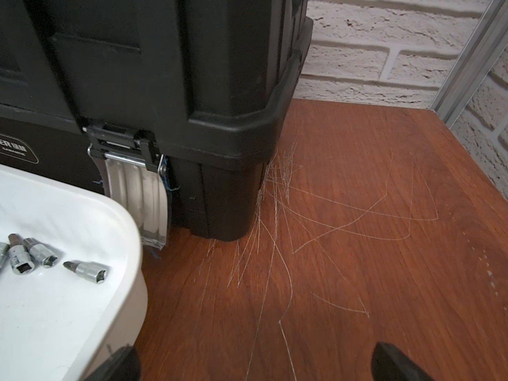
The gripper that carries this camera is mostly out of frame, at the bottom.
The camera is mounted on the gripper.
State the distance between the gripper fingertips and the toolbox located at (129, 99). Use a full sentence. The distance separating the toolbox located at (129, 99) from the fingertips is 12 cm.
